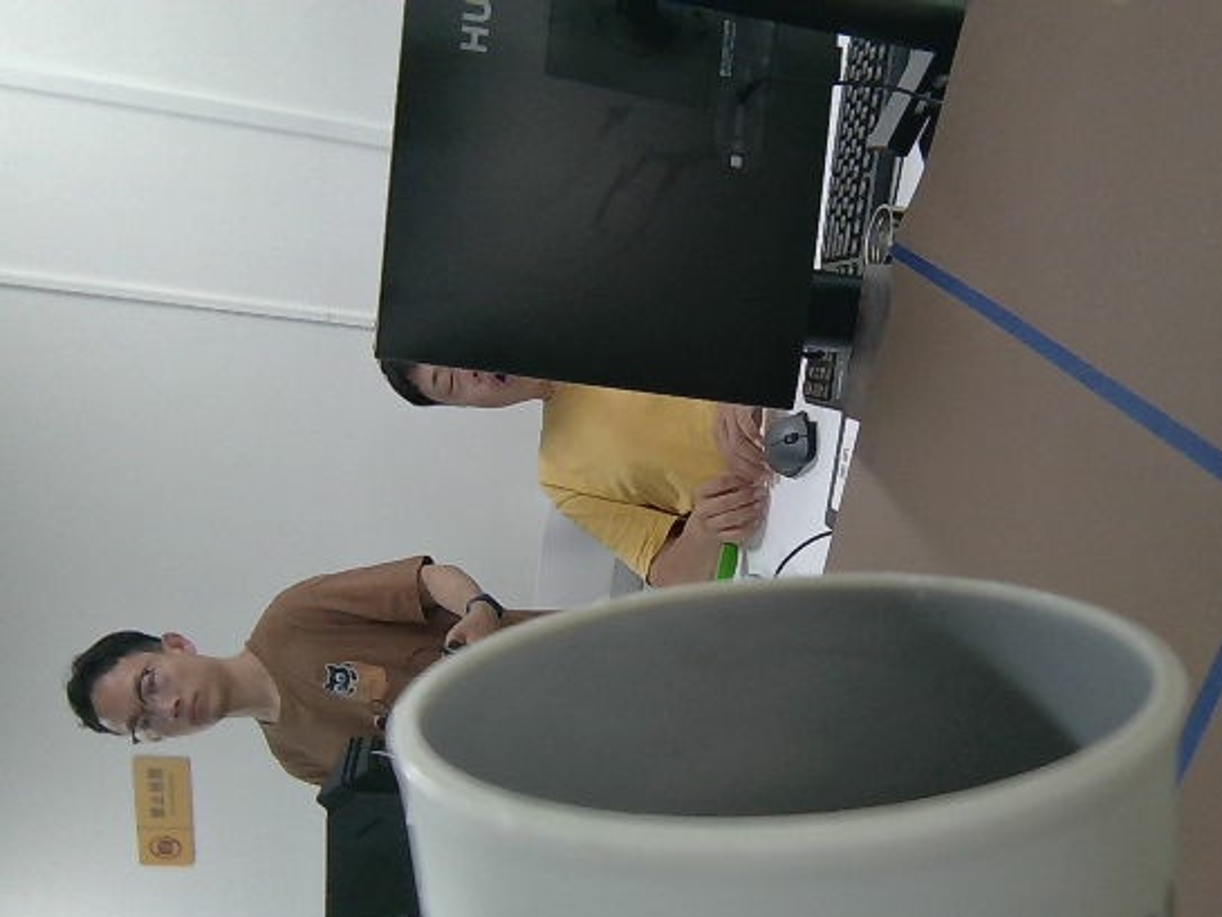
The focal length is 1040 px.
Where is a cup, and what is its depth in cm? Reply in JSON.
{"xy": [830, 823], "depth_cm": 8.1}
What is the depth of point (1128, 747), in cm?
9.3
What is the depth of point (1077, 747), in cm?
13.2
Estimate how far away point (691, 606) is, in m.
0.151
